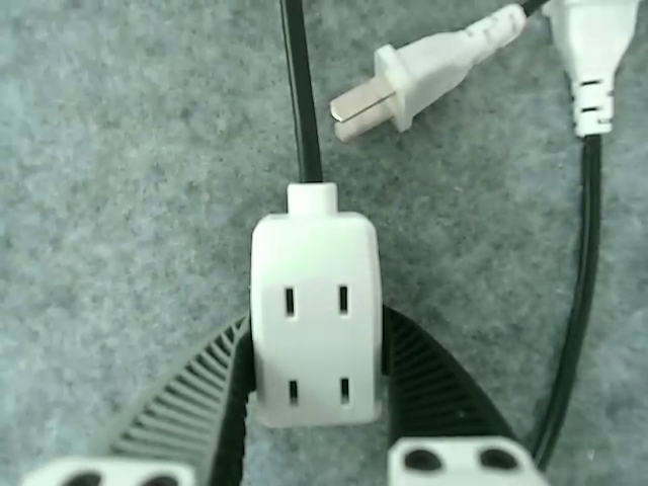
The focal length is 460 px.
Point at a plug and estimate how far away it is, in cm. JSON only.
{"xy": [316, 298], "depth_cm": 9.1}
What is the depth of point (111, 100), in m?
0.108
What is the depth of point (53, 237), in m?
0.112
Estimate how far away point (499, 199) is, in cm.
11.5
